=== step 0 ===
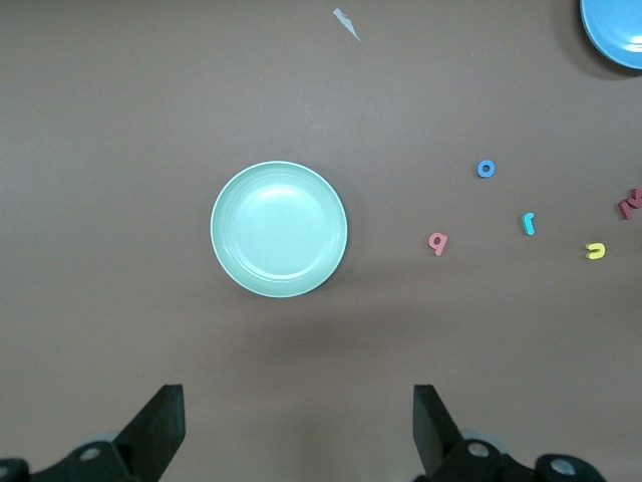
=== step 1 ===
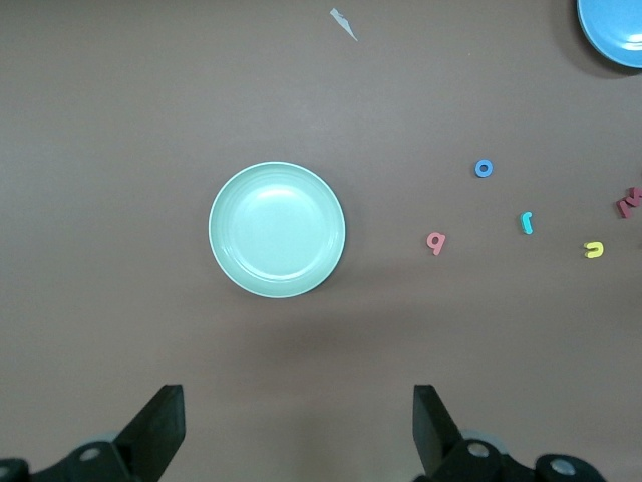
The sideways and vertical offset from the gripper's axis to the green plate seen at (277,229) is 6.0 cm left and 4.9 cm up.
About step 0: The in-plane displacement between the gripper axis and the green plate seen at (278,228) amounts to 5.9 cm left and 5.1 cm up.
